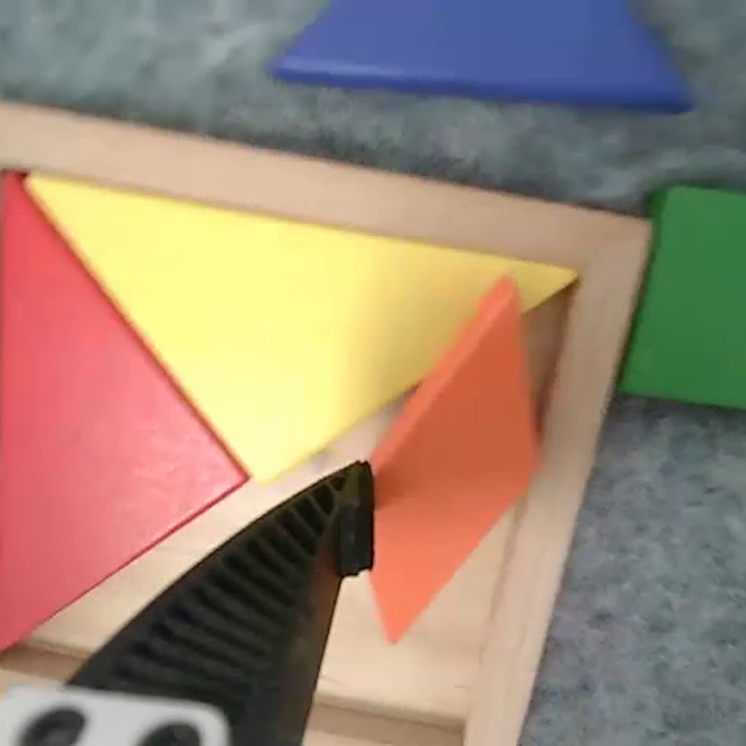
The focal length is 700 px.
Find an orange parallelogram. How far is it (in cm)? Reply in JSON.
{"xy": [451, 457], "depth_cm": 13.4}
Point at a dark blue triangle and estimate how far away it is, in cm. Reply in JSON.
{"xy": [482, 47], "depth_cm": 11.6}
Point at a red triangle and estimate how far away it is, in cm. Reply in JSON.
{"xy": [86, 421], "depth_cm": 14.2}
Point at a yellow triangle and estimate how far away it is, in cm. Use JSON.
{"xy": [297, 319], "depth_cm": 13.7}
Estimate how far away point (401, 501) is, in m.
0.137
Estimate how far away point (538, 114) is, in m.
0.127
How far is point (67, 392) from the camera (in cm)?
14.1
